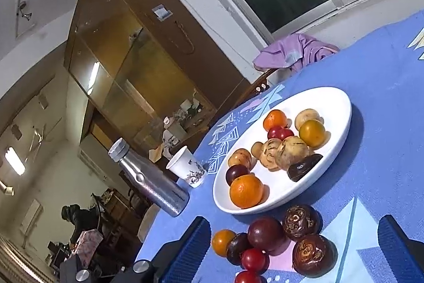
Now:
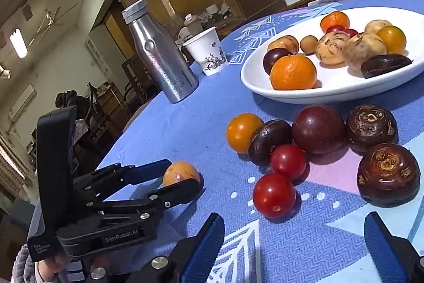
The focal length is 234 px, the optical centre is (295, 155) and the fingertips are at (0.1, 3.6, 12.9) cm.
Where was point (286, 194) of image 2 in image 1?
[253, 282]
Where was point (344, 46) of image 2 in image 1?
[275, 155]
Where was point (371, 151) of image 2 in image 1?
[297, 243]
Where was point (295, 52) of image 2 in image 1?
[248, 163]
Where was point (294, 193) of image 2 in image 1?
[259, 280]
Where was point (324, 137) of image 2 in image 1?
[268, 240]
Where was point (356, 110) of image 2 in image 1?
[286, 213]
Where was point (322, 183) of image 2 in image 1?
[277, 269]
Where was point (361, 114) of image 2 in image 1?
[289, 217]
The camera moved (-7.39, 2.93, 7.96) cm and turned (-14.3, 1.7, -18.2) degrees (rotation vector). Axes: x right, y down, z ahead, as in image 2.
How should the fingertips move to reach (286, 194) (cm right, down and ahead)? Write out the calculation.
Match in image 1: (253, 282)
Lens distortion: too large to triangulate
Estimated depth ≈ 15.1 cm
Right of the camera = (x - centre x) · depth / focal length = (286 - 295) · 15.1 / 234 = -0.6 cm
Down from the camera = (y - centre y) · depth / focal length = (194 - 155) · 15.1 / 234 = 2.5 cm
From the fingertips = (right, down, depth) - fingertips = (-0.6, 2.5, 15.1) - (0.1, 3.6, 12.9) = (-0.7, -1.1, 2.2) cm
Is that point where the fingertips would close? no
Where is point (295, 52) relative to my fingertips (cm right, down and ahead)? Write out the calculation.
Match in image 1: (248, 163)
Lens distortion: small
Without the rotation = (248, 163) rotated by (14.3, -1.7, 18.2) degrees = (249, 88)
Disparity in x = 249 - 295 = -46 px
Pixels from centre = 249 - 295 = -46 px
Depth = (focal length · move right - pixels from centre · move ahead) / disparity = (234 · (-7.39) - (-46) · 7.96) / (-46) = (-1729.26 - (-366.16)) / (-46) = -1363.1 / (-46) = 29.6 cm
Right of the camera ≈ 0.1 cm
Down from the camera ≈ -14.0 cm
From the fingertips = (right, down, depth) - fingertips = (0.1, -14.0, 29.6) - (0.1, 3.6, 12.9) = (0.0, -17.6, 16.7) cm
Is that point where the fingertips would close? no
